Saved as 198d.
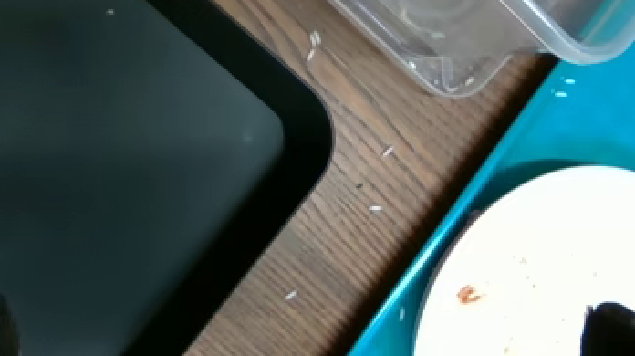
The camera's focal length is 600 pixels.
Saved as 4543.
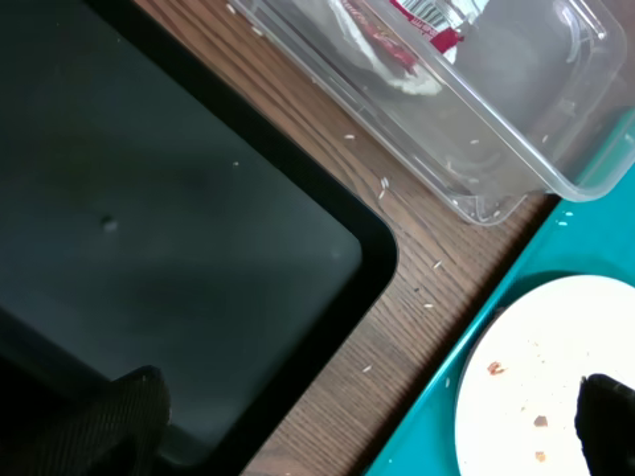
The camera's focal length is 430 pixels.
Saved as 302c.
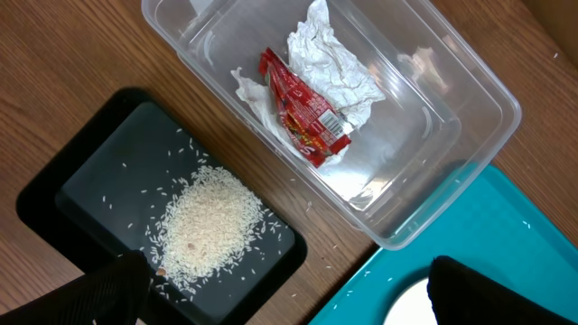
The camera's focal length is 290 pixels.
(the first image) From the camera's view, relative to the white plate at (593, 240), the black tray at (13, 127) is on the left.
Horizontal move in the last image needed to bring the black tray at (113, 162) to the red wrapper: right.
